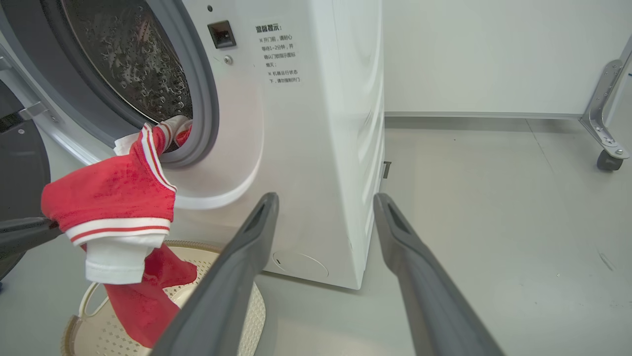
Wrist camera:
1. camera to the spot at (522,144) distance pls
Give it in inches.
29.8 in
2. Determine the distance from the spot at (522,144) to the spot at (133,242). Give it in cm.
102.9 cm
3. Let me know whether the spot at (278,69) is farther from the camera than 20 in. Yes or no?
no
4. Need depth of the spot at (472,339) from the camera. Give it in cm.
5.4 cm
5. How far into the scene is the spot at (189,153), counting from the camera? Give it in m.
0.358 m
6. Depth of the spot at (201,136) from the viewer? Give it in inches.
12.8 in
